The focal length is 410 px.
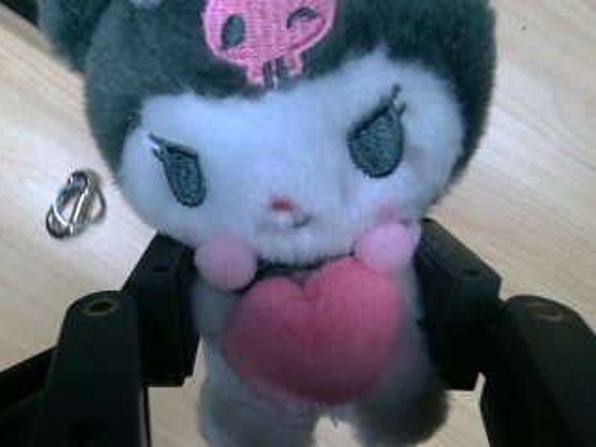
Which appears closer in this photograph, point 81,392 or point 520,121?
point 81,392

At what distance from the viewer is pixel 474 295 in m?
0.074

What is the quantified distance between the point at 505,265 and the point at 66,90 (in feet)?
1.009

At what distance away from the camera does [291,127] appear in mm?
60

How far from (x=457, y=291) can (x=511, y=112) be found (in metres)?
0.231

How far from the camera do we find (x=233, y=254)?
0.234ft

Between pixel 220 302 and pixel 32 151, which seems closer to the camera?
pixel 220 302

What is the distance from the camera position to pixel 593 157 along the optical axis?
27.0 centimetres

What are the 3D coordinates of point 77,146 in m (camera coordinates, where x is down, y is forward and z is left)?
(-0.050, 0.252, 0.144)

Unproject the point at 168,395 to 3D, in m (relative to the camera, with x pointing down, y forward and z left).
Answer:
(0.122, 0.279, 0.092)

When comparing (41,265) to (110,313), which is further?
(41,265)

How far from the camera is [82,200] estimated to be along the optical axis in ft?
0.836

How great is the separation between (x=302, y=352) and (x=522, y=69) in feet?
0.865

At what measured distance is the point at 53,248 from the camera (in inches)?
10.26

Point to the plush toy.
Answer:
(289, 187)

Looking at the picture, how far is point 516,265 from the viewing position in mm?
277

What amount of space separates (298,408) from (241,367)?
1.2cm

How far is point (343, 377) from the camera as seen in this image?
0.068 meters
